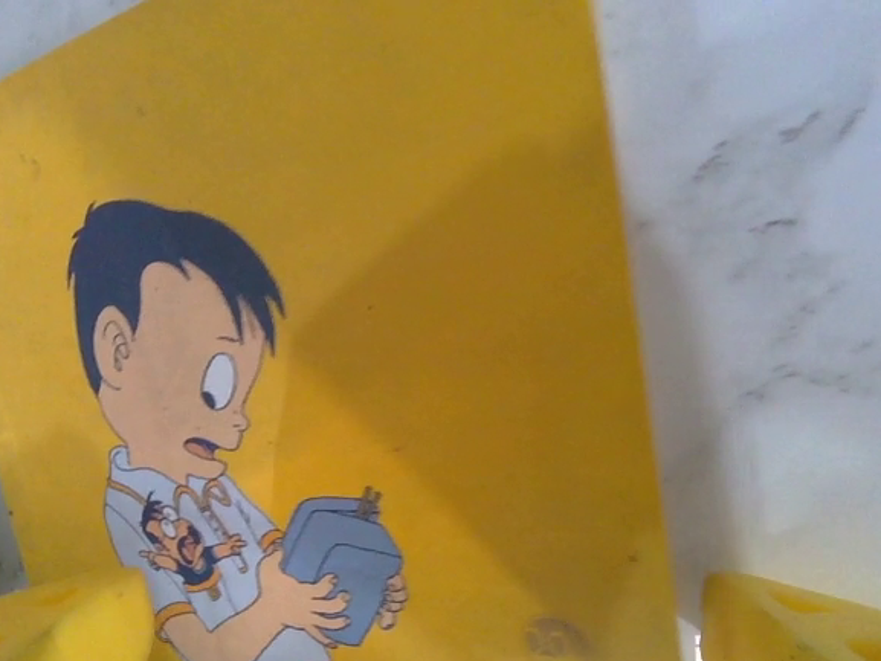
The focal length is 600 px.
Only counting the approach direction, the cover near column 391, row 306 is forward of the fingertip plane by 2.7 cm.
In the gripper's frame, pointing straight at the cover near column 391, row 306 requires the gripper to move up.
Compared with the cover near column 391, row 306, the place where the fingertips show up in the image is lower.
